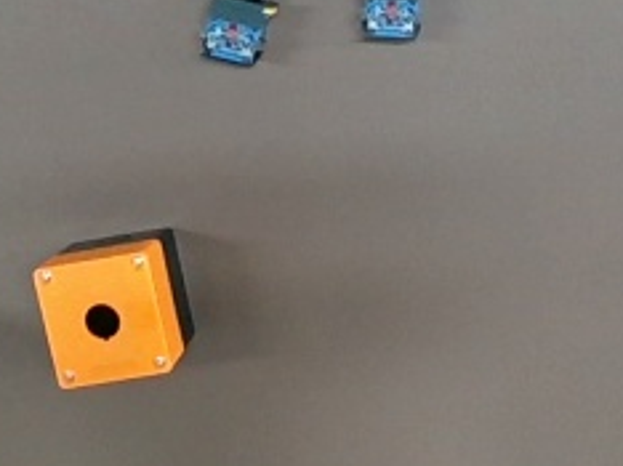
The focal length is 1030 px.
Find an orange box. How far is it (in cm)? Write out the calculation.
Position in the image: (113, 296)
Edges: (46, 325), (184, 295)
Apparent span = sqrt((184 - 46)**2 + (325 - 295)**2) = 141 px
Actual span ~ 8.4 cm
Depth = focal length * actual span / apparent span = 1030 * 8.4 / 141 = 61.4 cm
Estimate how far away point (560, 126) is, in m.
0.670
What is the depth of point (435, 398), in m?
0.698
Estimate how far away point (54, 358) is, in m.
0.631
